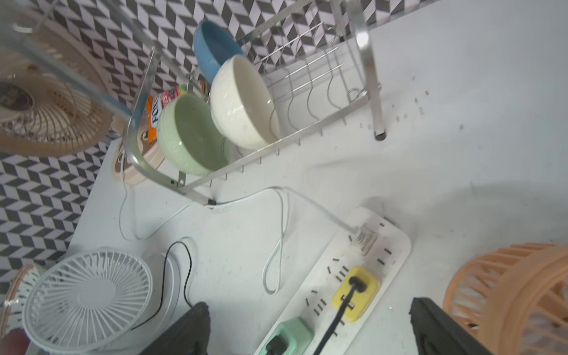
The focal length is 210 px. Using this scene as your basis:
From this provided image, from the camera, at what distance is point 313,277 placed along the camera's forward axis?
0.257m

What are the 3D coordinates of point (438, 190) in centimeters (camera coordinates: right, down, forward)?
(17.9, 1.5, 23.9)

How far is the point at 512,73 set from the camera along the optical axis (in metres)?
0.256

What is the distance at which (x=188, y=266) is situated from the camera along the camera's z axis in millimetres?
349

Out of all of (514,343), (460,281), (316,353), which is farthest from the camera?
(316,353)

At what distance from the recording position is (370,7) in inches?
14.74

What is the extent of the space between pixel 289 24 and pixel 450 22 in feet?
0.867

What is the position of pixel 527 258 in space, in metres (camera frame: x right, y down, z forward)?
(0.172, 0.053, 0.142)

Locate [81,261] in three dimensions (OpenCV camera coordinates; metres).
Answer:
(-0.328, 0.127, 0.341)

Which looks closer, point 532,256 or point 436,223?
point 532,256

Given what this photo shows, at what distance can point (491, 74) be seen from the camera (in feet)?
0.871

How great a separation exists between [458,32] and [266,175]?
1.147 feet

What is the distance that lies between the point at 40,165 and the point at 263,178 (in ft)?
2.202

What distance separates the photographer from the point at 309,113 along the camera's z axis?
1.175 ft

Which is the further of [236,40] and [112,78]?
[112,78]

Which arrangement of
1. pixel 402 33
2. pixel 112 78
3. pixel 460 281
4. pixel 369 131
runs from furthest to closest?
pixel 112 78
pixel 402 33
pixel 369 131
pixel 460 281

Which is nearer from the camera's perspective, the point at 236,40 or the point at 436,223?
the point at 436,223

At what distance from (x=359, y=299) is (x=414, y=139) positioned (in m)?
0.199

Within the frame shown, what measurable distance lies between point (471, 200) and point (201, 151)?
345mm

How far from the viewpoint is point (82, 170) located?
2.134ft

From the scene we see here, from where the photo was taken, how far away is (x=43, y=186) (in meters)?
0.580

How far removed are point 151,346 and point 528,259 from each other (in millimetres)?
227

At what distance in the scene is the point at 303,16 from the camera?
0.399m
